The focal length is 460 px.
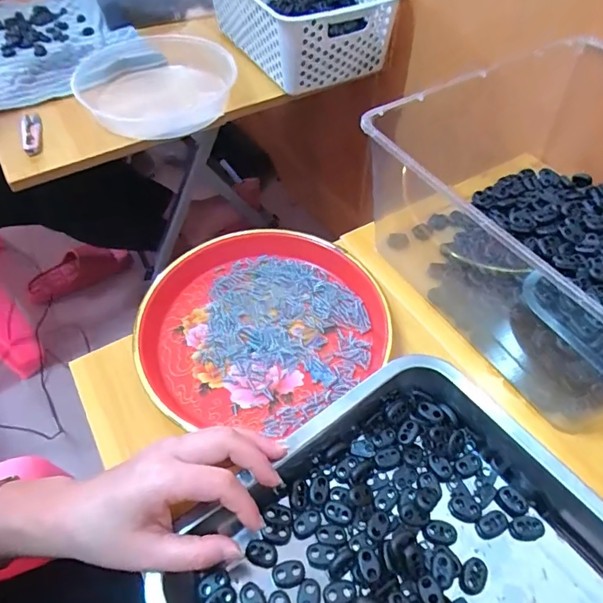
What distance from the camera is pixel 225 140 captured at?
1.290 metres

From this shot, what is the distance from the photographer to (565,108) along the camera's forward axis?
1.998 feet

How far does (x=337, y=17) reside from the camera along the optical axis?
0.732 meters

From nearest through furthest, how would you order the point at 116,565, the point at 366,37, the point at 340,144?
the point at 116,565 < the point at 366,37 < the point at 340,144

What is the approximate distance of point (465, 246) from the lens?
1.643 ft

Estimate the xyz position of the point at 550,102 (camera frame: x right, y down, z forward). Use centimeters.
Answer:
(32.6, -26.0, 61.2)

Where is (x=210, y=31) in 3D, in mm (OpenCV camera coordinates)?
(-213, -633, 1075)

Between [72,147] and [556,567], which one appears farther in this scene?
[72,147]

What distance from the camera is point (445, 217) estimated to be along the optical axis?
1.813 ft

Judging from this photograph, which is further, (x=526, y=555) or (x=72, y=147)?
(x=72, y=147)

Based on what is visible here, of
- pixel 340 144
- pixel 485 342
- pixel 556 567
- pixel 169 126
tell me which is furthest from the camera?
pixel 340 144

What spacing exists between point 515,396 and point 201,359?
0.278m

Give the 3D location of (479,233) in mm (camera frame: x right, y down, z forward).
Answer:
(196, -75, 513)

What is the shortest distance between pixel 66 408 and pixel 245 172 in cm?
81.0

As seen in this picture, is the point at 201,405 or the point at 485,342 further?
the point at 485,342

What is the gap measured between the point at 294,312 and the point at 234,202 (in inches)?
32.19

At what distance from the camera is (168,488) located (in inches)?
10.67

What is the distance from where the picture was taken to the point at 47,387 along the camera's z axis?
101.3 cm

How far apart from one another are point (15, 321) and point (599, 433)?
41.53 inches

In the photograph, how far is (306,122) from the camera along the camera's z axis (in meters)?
1.254

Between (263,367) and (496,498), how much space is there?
0.681ft

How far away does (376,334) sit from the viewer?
1.433 ft

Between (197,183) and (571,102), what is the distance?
77.7cm
